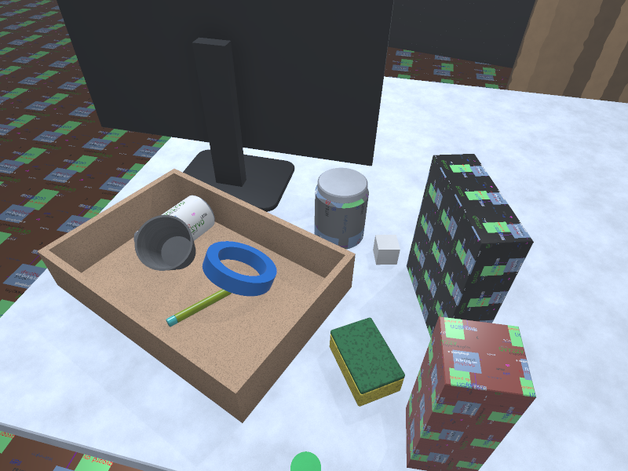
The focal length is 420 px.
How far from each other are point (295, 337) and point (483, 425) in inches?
9.64

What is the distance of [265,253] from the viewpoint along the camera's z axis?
0.718 m

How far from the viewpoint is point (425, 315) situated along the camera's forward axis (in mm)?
620

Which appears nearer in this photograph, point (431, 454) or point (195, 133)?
point (431, 454)

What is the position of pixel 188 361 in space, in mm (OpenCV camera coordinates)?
(-147, 147, 495)

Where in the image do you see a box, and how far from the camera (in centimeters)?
(464, 243), 47.7 centimeters

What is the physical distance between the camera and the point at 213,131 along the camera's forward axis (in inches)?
30.33

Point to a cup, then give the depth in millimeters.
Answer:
(165, 243), 653 millimeters

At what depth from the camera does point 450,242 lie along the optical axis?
51.5 cm

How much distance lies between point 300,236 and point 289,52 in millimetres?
291

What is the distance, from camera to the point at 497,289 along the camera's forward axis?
491mm

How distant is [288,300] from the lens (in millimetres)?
646

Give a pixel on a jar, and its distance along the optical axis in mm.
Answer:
(341, 206), 662 mm

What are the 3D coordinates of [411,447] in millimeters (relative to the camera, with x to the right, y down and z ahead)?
(106, 230, 462)

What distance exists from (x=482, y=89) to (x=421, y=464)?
1077mm

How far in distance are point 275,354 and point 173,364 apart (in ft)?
0.443

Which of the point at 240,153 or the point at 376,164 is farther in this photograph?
the point at 376,164

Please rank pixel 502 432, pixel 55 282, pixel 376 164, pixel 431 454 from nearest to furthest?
pixel 502 432 < pixel 431 454 < pixel 55 282 < pixel 376 164

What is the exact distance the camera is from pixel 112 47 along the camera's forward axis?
28.95 inches

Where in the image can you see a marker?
[197, 307]

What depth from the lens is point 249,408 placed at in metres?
0.511
